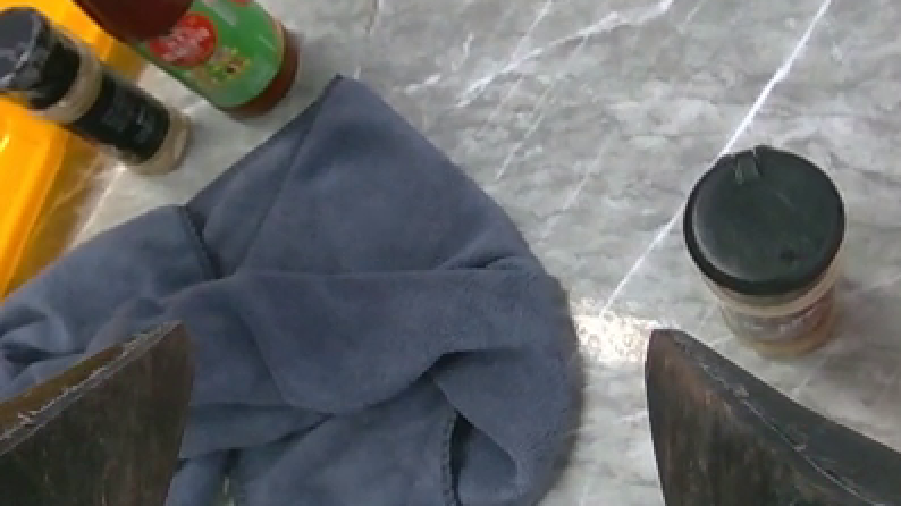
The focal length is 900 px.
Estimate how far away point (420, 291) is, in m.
0.349
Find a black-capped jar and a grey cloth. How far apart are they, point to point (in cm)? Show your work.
Black-capped jar: pixel (761, 214), depth ≈ 23.6 cm
Grey cloth: pixel (384, 407), depth ≈ 36.3 cm
Difference in the image plane ≈ 13.1 cm
Depth difference = 36.3 − 23.6 = 12.7 cm
Total distance = √(difference in the image plane² + depth difference²) = √(13.1² + 12.7²) = 18.2 cm
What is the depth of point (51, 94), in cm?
38.3
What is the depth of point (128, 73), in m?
0.490
